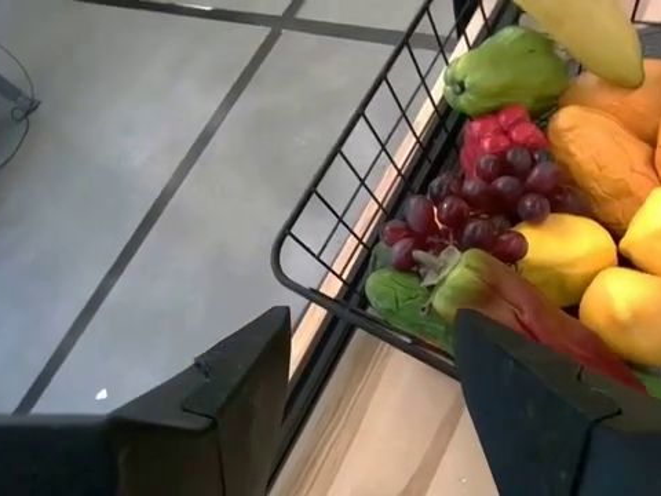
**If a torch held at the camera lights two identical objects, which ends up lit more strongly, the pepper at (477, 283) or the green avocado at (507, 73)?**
The pepper

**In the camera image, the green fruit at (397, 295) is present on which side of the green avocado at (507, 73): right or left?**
Left

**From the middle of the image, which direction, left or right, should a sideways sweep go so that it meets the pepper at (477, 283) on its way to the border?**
Right

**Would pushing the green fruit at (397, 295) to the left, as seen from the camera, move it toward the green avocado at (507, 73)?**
No

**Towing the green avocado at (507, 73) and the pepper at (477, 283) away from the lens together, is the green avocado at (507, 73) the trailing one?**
No

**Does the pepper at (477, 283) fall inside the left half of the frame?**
No

